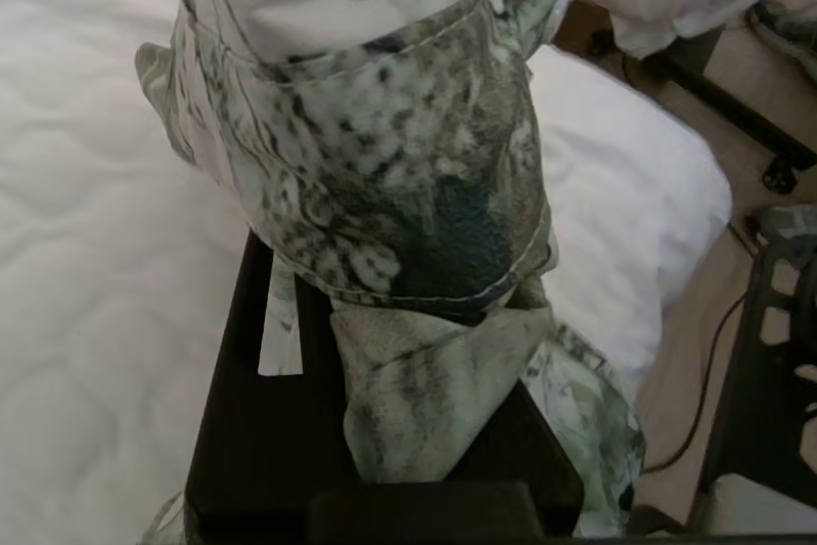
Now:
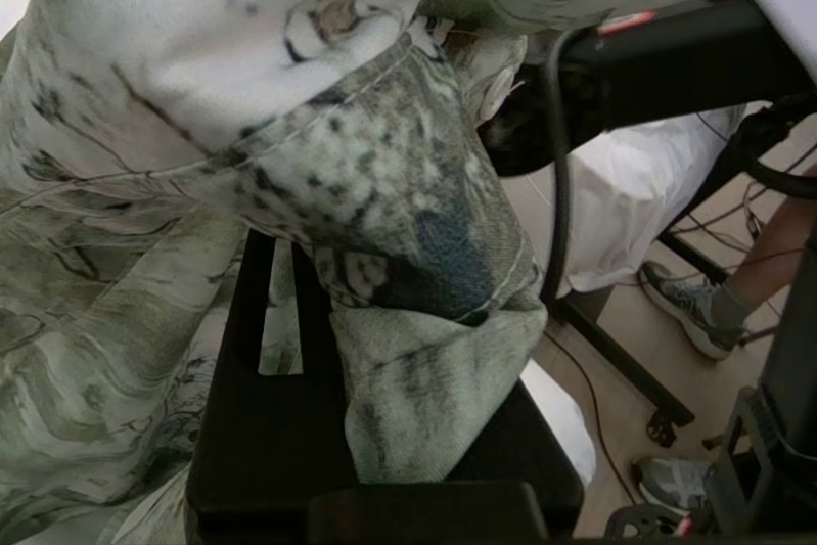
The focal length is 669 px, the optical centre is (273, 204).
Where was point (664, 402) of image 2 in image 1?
[783, 147]
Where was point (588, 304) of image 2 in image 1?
[694, 53]
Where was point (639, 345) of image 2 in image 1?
[751, 91]
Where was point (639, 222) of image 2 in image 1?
out of view
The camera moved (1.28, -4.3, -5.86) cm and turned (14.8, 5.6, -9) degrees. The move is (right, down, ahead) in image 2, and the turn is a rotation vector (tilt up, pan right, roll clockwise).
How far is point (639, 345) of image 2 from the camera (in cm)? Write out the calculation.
Same point in image 1: (751, 91)
Lens distortion: small
Without the rotation = (751, 91) rotated by (-14.8, -5.6, 9) degrees = (658, 333)
Shift in x = 658 - 639 = 19 px
Pixels from centre = 658 - 273 = 385 px
Depth = (focal length · move right - pixels from centre · move ahead) / shift = (669 · 1.28 - 385 · (-5.86)) / 19 = (856.32 - (-2256.1)) / 19 = 3112.42 / 19 = 163.8 cm
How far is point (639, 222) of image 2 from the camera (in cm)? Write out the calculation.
Same point in image 1: out of view, so can't triangulate
Depth by eye ≈ 109.0 cm
